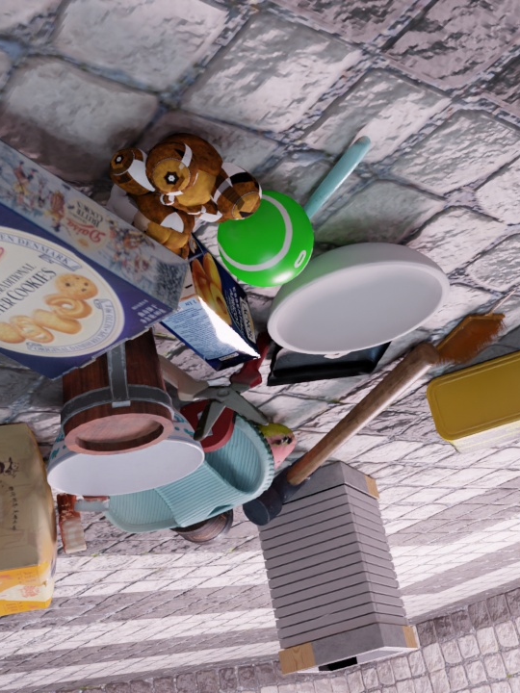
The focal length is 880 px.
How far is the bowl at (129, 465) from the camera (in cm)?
83.9
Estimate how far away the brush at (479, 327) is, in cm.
87.9
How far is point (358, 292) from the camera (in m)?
0.69
